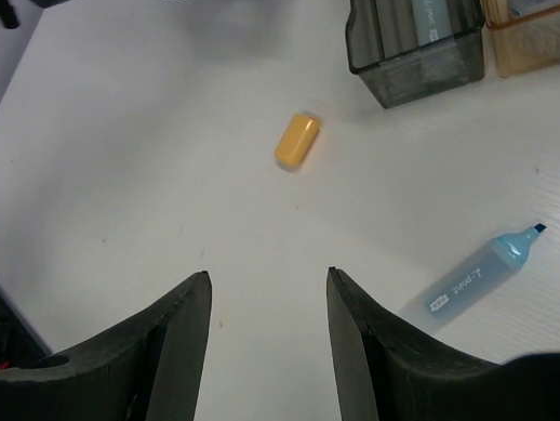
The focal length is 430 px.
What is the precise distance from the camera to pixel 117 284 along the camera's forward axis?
42.2 centimetres

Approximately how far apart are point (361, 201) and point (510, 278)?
4.38 inches

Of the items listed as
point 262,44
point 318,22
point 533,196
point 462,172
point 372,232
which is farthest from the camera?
point 262,44

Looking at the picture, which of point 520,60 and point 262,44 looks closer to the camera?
point 520,60

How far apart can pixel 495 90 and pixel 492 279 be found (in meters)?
0.129

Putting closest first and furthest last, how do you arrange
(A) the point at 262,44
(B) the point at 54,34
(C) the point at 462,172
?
(C) the point at 462,172 → (A) the point at 262,44 → (B) the point at 54,34

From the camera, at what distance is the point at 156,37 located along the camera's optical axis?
1.575 feet

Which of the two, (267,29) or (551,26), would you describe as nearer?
(551,26)

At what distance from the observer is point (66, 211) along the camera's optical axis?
1.604ft

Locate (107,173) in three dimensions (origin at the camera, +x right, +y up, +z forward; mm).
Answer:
(-188, 40, 468)

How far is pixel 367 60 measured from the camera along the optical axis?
27.4 centimetres

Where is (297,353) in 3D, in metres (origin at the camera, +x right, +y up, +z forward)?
(0.013, -0.106, 0.314)

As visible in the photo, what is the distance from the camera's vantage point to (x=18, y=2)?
61.9 cm

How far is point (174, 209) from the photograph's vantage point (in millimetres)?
407

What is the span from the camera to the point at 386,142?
0.318 metres

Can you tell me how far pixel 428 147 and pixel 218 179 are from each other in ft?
0.601

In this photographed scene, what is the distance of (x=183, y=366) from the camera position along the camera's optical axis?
106 millimetres

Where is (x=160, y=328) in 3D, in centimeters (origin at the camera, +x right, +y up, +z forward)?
(-2.6, -2.6, 9.2)

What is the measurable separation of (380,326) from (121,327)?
57 mm

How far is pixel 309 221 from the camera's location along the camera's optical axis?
1.098 feet

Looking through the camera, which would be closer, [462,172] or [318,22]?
[462,172]

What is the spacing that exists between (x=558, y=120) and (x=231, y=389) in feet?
0.978

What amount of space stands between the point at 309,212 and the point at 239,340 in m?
0.117
